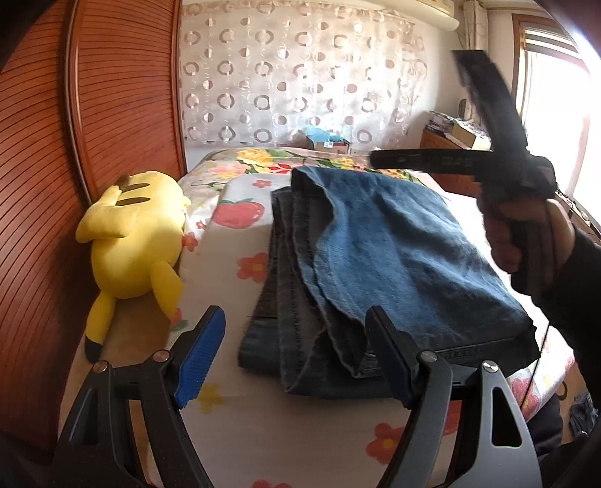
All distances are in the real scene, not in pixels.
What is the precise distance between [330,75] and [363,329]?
2.134m

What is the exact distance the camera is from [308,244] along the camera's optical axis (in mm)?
201

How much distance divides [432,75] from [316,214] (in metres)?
2.460

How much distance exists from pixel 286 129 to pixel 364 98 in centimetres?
77.2

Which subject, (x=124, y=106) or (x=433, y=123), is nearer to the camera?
(x=124, y=106)

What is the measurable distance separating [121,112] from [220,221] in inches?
26.13

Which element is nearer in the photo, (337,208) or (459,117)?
(337,208)

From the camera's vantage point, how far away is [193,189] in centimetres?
81.7

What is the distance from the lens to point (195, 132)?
5.816 feet

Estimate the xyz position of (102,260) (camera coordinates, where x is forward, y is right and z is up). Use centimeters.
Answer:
(33.3, -36.7, -1.3)

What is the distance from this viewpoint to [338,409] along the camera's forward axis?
138mm

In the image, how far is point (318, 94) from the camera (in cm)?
167.2

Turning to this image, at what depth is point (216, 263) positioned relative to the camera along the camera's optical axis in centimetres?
23.8

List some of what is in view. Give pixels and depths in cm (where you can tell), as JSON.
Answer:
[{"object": "patterned curtain", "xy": [300, 75], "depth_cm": 154.4}, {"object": "bright window", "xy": [544, 112]}, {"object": "louvred wooden wardrobe doors", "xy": [112, 112]}, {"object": "yellow plush toy", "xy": [131, 232], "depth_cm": 35.9}, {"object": "cardboard box", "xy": [330, 144], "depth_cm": 180.4}, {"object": "floral bed cover", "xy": [240, 431], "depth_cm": 12.1}]

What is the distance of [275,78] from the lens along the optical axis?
154.3cm

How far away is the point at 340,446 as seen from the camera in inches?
4.58

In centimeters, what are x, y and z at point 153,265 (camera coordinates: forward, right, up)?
(38.8, -27.0, -2.2)
